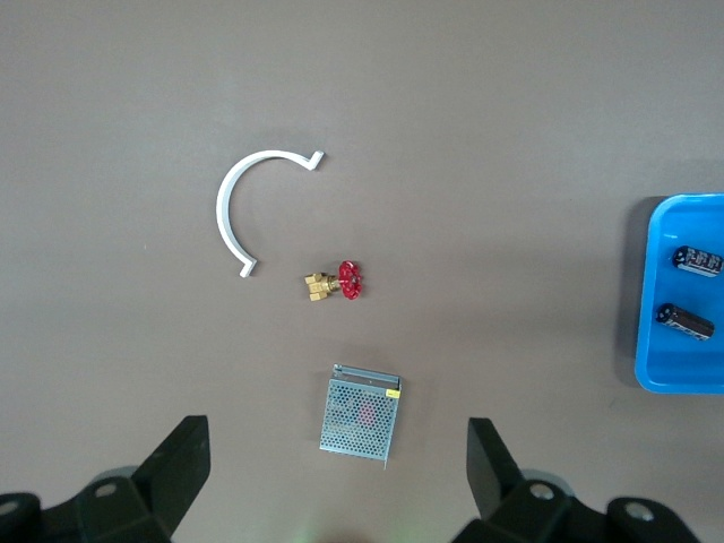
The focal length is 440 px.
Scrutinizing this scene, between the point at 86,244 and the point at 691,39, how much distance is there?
84.6 centimetres

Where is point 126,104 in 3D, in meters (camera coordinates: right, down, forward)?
(-0.326, -0.234, 0.592)

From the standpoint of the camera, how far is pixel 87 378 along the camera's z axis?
669mm

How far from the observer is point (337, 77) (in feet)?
1.865

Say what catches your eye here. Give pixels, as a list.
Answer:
- mesh box [362, 413]

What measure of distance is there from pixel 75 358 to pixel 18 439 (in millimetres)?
178

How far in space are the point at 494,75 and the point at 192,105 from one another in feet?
1.310

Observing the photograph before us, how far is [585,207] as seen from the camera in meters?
0.578

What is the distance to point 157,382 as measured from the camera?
2.177ft

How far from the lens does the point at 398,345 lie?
2.062ft

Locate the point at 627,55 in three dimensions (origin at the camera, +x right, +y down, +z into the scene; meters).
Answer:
(0.326, -0.275, 0.541)

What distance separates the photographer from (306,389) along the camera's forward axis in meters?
0.650

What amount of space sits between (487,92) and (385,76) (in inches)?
5.21

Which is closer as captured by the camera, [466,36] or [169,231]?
[466,36]

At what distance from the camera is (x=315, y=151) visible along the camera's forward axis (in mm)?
588

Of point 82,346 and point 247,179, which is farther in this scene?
point 82,346

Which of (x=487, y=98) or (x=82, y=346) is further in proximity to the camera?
(x=82, y=346)

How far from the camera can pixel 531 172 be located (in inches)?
22.60
